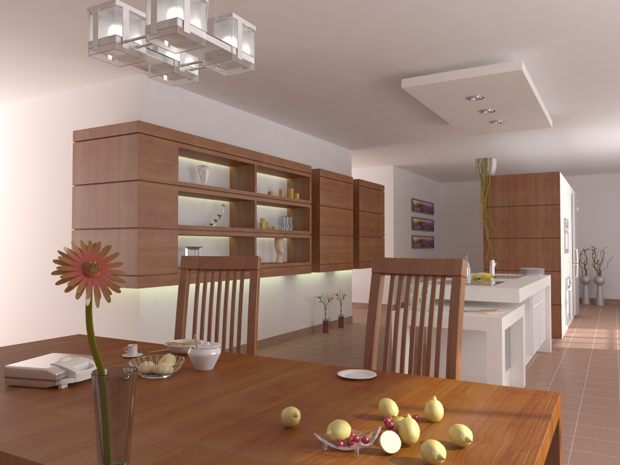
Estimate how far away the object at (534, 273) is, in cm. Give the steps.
Opposite edges: (523, 274), (544, 273)
Physical size ≈ 22.5 cm
Apparent size = √((544 − 523)² + (274 − 273)²) = 21 px
Focal length ≈ 540 px
Depth = focal length × physical size ÷ apparent size = 540 × 22.5 ÷ 21 = 578.6 cm
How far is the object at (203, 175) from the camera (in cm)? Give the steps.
Opposite edges: (200, 164), (206, 184)
Physical size ≈ 17.9 cm
Apparent size = √((206 − 200)² + (184 − 164)²) = 21 px
Depth = focal length × physical size ÷ apparent size = 540 × 17.9 ÷ 21 = 460.3 cm
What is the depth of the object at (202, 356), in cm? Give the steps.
Opposite edges: (187, 352), (220, 352)
Physical size ≈ 9.8 cm
Apparent size = 220 − 187 = 33 px
Depth = focal length × physical size ÷ apparent size = 540 × 9.8 ÷ 33 = 160.4 cm
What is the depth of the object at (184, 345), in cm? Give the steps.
Opposite edges: (164, 344), (204, 344)
Physical size ≈ 13.6 cm
Apparent size = 204 − 164 = 40 px
Depth = focal length × physical size ÷ apparent size = 540 × 13.6 ÷ 40 = 183.6 cm
